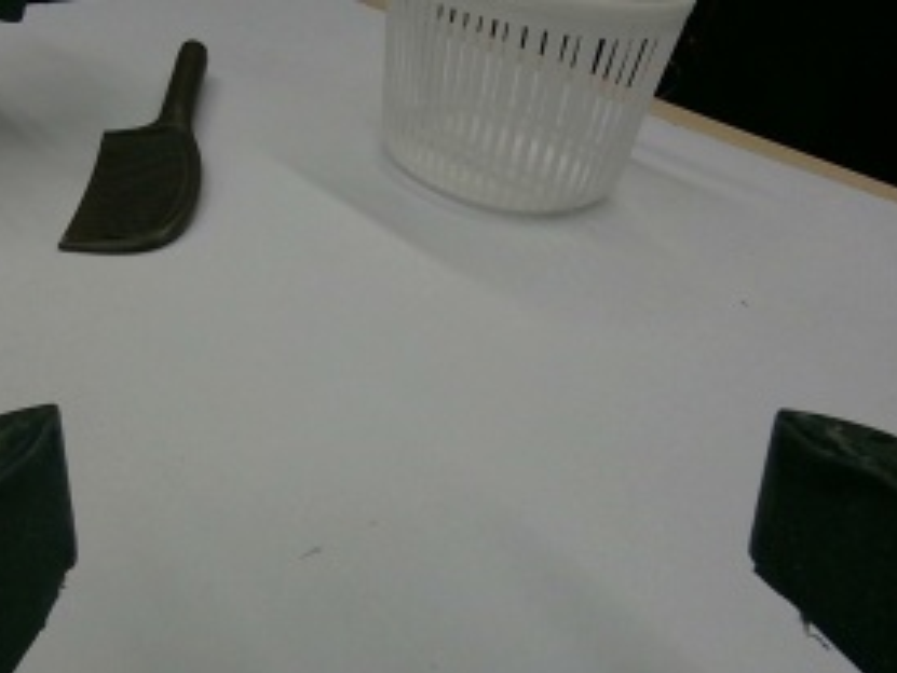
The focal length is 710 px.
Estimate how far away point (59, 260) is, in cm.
27.7
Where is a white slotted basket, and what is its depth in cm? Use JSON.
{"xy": [522, 76], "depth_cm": 29.0}
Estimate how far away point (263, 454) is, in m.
0.21
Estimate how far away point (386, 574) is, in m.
0.18
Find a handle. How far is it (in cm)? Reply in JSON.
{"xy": [189, 72], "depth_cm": 40.3}
